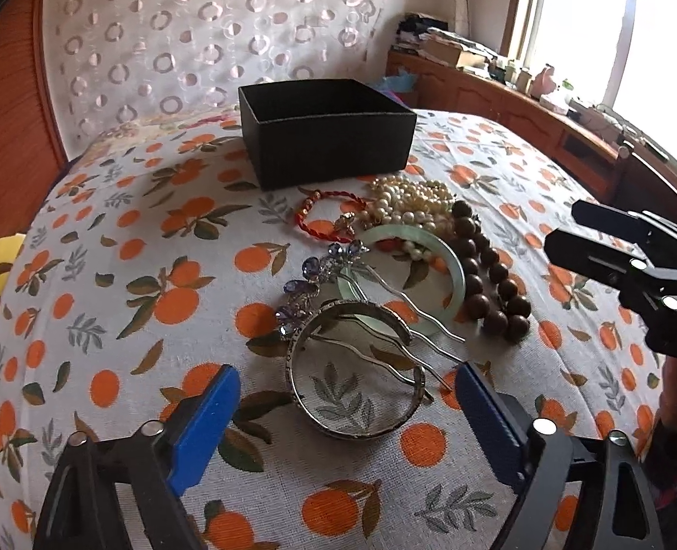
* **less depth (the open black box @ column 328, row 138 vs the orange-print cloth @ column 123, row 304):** The orange-print cloth
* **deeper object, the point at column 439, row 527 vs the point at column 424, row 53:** The point at column 424, row 53
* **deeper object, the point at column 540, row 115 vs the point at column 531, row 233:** The point at column 540, row 115
